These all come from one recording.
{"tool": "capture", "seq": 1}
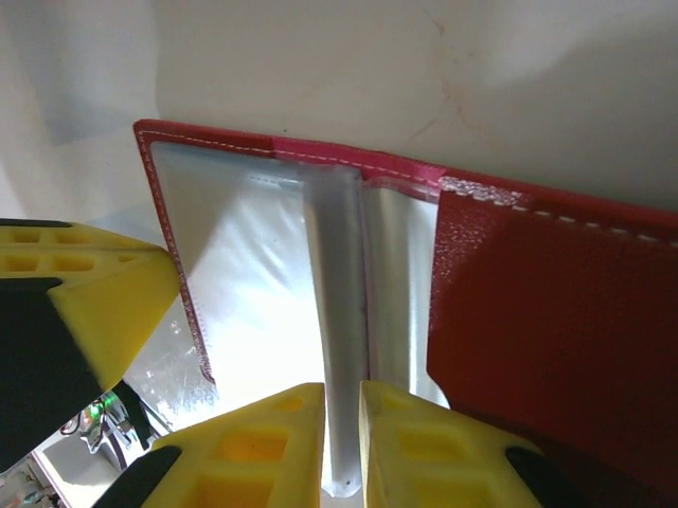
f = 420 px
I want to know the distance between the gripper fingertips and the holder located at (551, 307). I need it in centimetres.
roughly 5.2 cm
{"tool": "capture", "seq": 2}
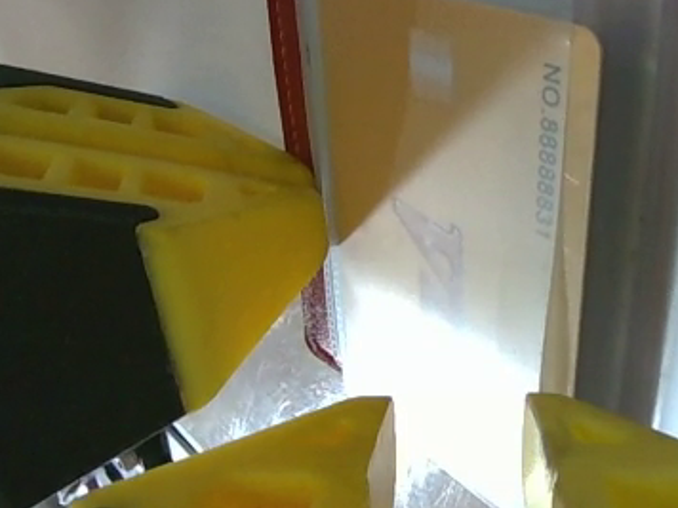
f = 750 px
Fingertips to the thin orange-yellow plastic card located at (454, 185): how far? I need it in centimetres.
Something like 3.6 cm.
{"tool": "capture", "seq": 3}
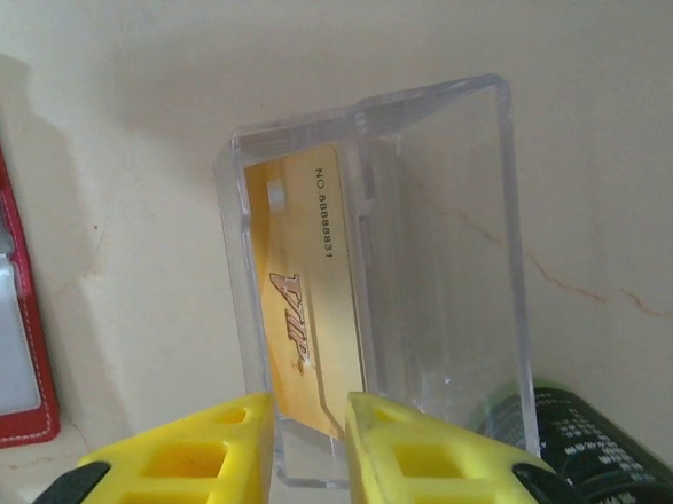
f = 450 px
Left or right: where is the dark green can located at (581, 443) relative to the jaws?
From what I can see, right.
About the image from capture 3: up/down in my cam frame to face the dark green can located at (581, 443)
Go down.
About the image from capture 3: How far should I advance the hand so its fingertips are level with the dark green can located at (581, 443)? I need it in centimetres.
Close to 1.6 cm.
